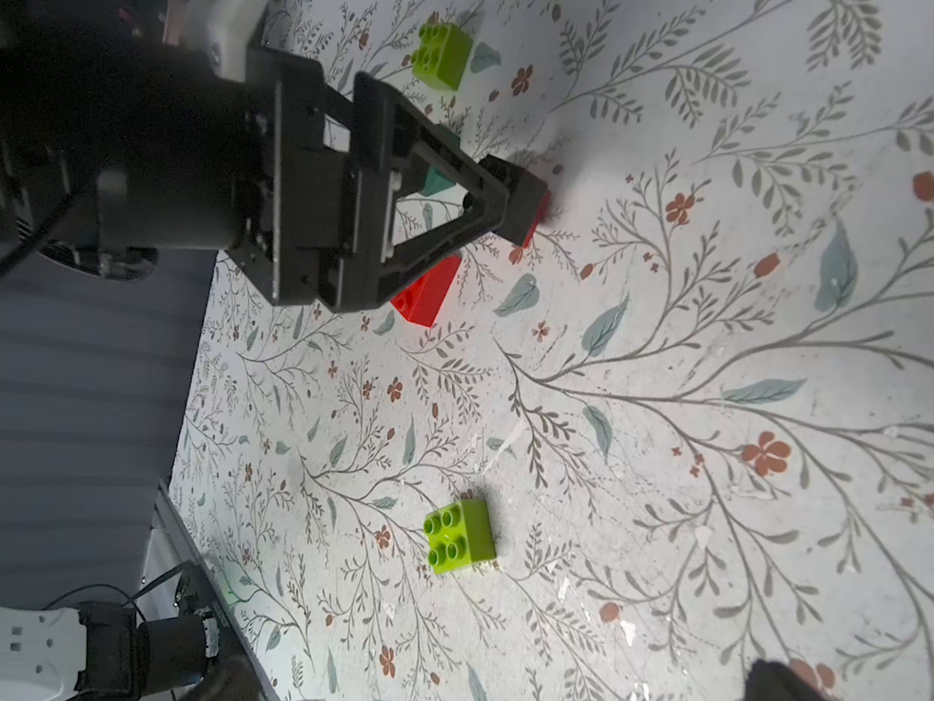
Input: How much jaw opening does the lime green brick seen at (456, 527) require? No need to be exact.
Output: 4 centimeters
